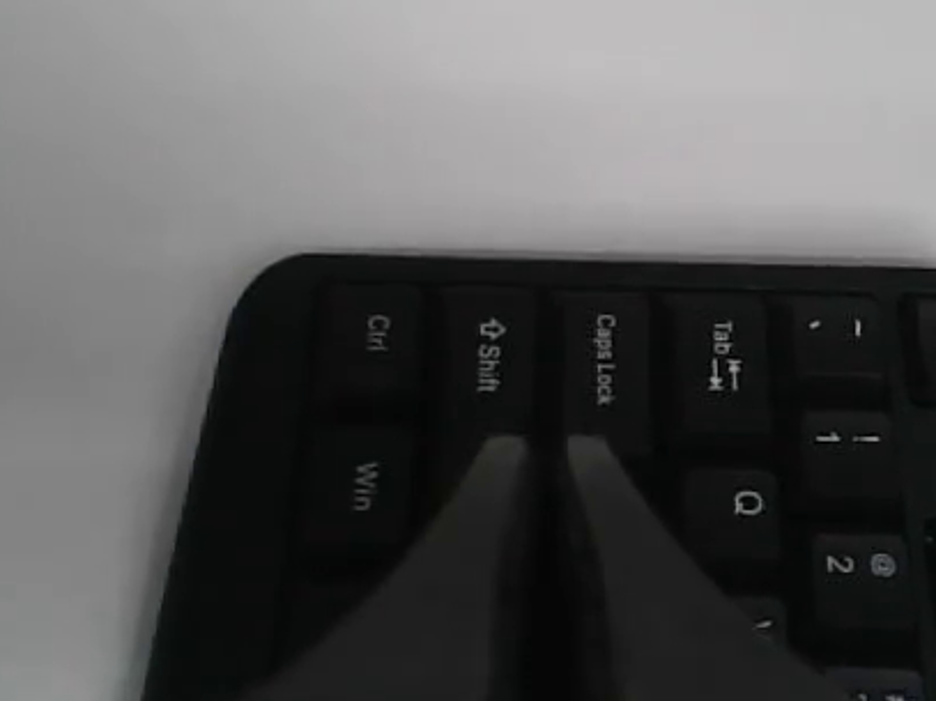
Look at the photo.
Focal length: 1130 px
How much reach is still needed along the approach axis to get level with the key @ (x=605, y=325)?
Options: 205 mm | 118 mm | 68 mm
68 mm
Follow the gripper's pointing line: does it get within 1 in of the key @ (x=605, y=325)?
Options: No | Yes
Yes
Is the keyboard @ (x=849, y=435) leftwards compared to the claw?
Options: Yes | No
No
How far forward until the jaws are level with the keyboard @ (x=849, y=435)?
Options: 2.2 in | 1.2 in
2.2 in
